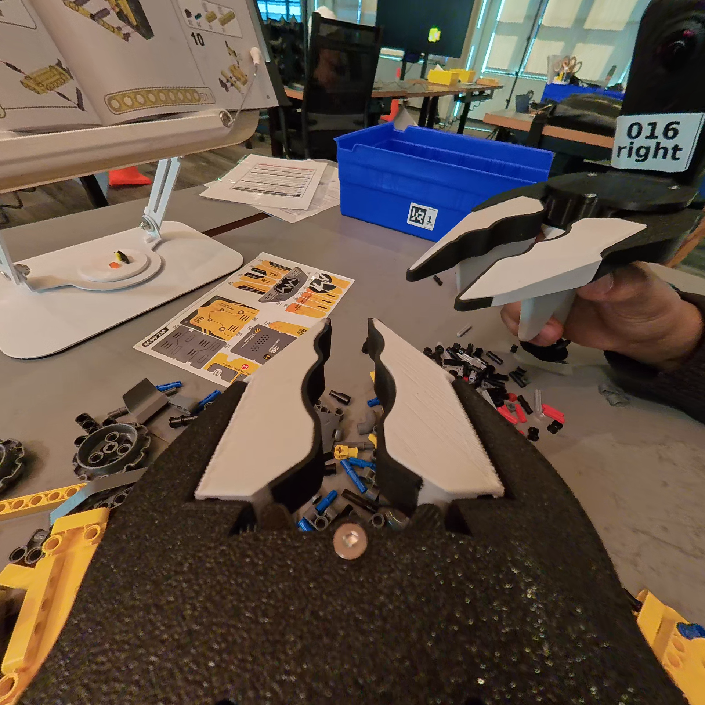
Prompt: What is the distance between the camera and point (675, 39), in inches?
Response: 5.4 in.

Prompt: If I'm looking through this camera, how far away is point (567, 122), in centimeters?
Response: Point (567, 122) sits about 120.2 cm away.

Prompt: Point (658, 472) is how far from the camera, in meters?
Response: Roughly 0.213 m from the viewpoint.

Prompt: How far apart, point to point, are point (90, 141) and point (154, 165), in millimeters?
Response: Straight line: 3423 mm.

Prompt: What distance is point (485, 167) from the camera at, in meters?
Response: About 0.513 m.

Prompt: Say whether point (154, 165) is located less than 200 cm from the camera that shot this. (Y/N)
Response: N

